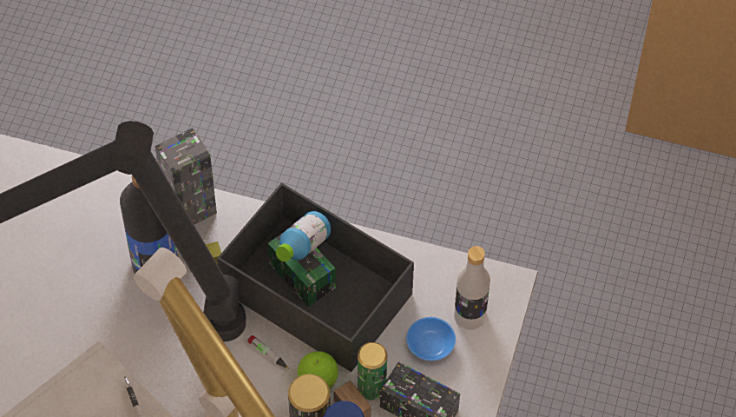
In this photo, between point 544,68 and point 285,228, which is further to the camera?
point 544,68

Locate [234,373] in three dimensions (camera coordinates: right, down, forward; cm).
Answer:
(-21.6, 26.8, 320.4)

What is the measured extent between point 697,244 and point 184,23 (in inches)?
54.59

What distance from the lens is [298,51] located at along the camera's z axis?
4.91 meters

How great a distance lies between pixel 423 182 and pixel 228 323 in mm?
1181

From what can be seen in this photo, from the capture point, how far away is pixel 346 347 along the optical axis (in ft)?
11.68

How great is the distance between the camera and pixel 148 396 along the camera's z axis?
3328 millimetres

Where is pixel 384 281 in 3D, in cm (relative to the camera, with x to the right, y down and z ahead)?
(3.0, 13.8, 372.6)

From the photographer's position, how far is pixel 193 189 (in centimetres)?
369.0

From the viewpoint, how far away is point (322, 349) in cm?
363.3

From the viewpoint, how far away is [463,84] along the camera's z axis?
4.86 metres

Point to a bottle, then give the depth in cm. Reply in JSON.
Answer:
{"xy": [303, 236], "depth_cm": 359.2}

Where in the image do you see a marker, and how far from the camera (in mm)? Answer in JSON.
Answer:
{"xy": [266, 351], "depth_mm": 3633}

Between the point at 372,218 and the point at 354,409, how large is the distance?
1258 mm

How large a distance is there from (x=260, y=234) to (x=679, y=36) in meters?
1.21

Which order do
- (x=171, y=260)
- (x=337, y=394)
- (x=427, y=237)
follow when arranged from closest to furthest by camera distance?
(x=171, y=260) < (x=337, y=394) < (x=427, y=237)

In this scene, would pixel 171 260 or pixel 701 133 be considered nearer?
pixel 171 260

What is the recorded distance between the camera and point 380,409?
3.59 m

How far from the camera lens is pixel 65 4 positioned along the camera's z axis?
498.5 cm
